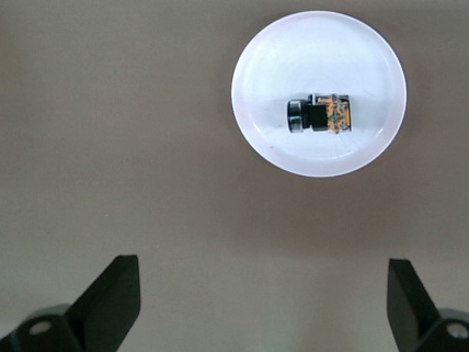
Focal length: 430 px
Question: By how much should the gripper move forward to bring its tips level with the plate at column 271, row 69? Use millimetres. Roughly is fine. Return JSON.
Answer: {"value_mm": 308}

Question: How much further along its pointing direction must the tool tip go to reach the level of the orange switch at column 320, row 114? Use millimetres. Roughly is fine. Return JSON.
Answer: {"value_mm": 285}

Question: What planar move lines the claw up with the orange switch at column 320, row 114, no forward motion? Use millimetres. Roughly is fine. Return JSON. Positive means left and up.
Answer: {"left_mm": -40, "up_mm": 27}

